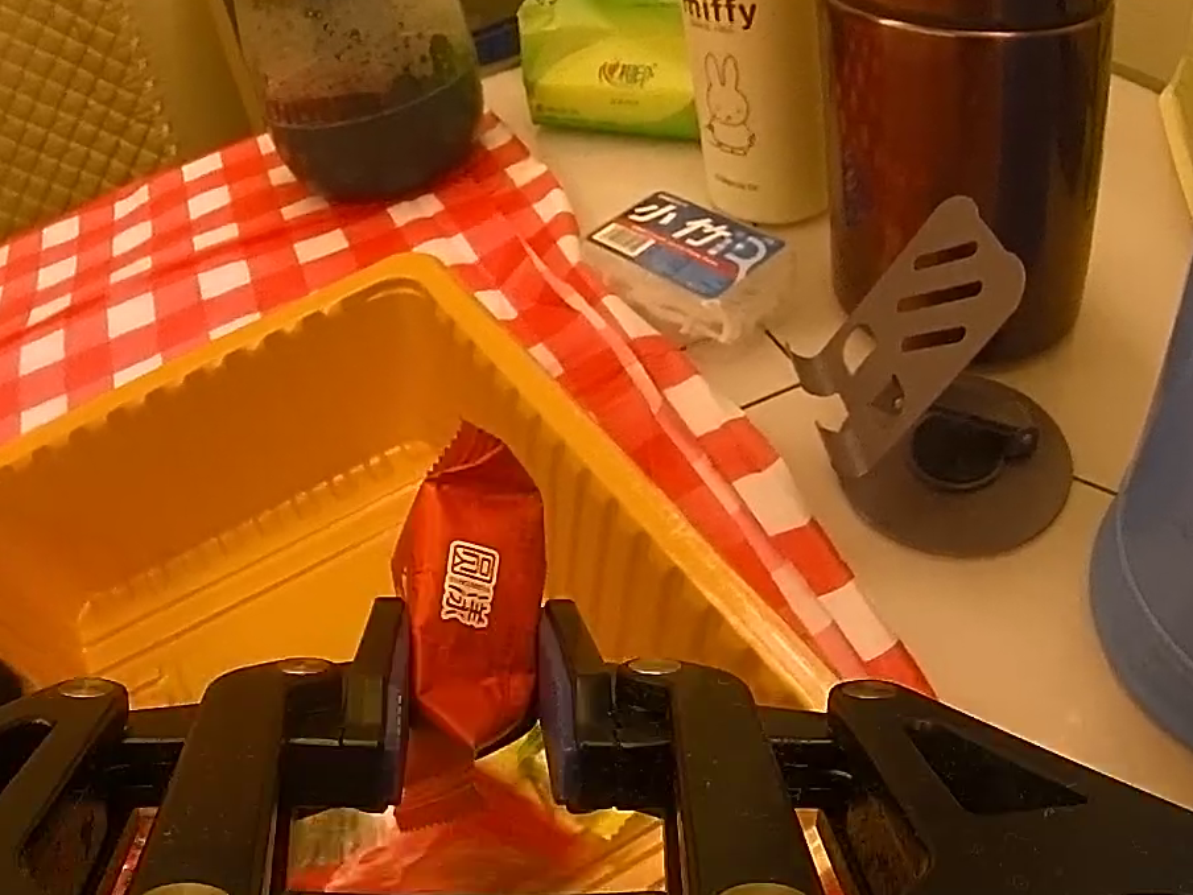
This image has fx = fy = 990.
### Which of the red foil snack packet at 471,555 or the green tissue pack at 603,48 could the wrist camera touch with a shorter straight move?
the red foil snack packet

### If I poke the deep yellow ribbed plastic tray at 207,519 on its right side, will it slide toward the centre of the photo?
no

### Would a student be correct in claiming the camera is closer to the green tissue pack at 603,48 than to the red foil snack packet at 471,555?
no

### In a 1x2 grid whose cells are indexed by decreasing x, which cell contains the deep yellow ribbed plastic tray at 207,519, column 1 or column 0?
column 1

